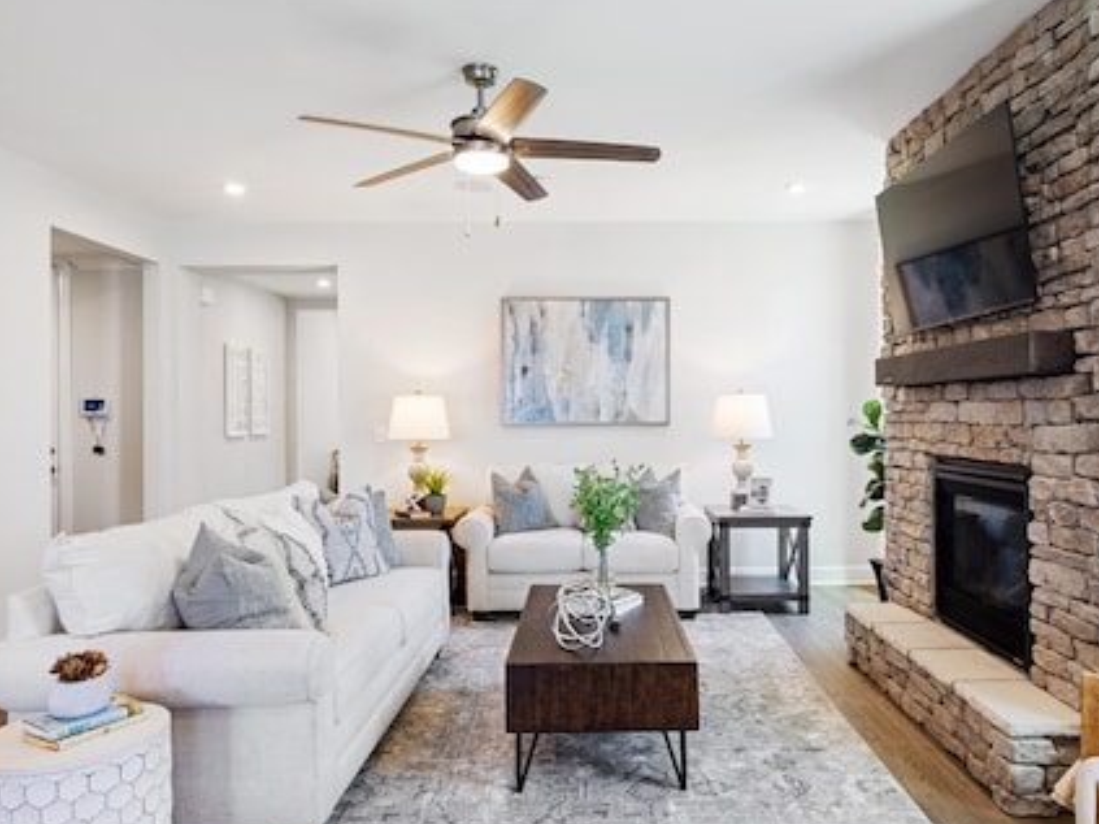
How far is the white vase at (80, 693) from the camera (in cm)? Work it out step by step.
Opposite edges: (47, 699), (113, 694)
Actual span ≈ 16.1 cm
Span in pixels = √((113 - 47)² + (699 - 694)²) = 66 px
Focal length ≈ 830 px
Depth = focal length × actual span / span in pixels = 830 × 16.1 / 66 = 202.5 cm
